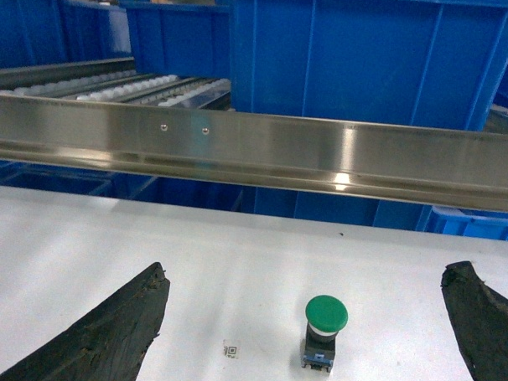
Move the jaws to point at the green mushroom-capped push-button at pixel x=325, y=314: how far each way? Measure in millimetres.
Getting the TCP in line with the green mushroom-capped push-button at pixel x=325, y=314 takes 36 mm to the right and 166 mm down.
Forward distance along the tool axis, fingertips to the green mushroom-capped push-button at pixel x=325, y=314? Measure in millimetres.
Ignoring sideways offset, the green mushroom-capped push-button at pixel x=325, y=314 is ahead of the fingertips along the gripper's axis by 128 mm.
